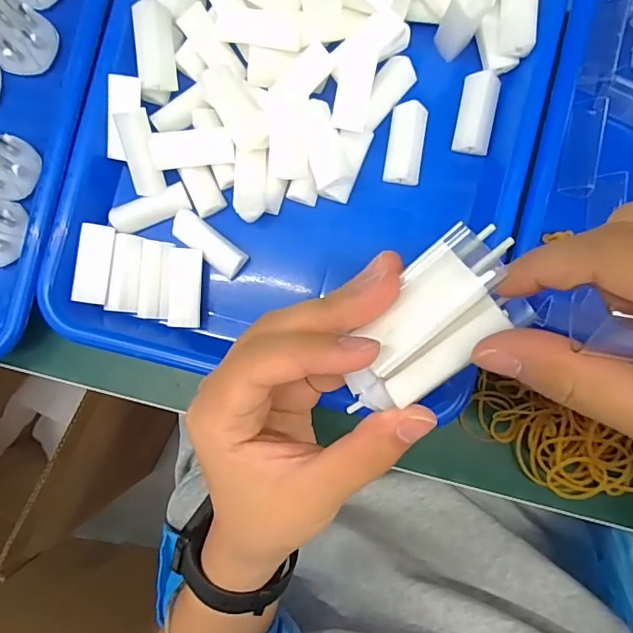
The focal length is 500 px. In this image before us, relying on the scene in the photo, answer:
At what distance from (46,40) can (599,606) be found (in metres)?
0.455

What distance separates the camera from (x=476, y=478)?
31.1 cm

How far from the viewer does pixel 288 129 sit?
27.7 centimetres

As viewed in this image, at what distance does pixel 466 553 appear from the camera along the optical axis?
0.340 metres

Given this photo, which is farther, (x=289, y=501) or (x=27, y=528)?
(x=27, y=528)

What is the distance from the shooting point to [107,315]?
0.979 feet

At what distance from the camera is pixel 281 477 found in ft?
0.629

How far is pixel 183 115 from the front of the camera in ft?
0.976

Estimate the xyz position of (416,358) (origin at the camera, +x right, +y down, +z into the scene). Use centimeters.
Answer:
(3.3, 1.4, 16.8)

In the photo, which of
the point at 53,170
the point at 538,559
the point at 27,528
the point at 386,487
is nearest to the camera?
the point at 53,170

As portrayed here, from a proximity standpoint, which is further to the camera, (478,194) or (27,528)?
(27,528)

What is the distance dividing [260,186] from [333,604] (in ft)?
0.911

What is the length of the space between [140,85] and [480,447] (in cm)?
29.0

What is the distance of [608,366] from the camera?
139 mm

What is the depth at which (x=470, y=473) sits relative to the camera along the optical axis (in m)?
0.311

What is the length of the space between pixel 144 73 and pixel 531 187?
227 mm

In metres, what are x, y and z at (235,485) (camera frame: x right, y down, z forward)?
(-0.031, 0.065, 0.193)

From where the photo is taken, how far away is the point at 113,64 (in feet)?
0.934

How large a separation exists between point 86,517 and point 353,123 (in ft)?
2.201

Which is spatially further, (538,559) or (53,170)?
(538,559)

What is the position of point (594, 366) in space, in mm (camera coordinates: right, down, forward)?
(77, 14, 140)

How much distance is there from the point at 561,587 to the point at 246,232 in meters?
0.279

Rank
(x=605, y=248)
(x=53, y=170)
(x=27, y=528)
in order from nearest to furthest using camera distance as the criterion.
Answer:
(x=605, y=248), (x=53, y=170), (x=27, y=528)
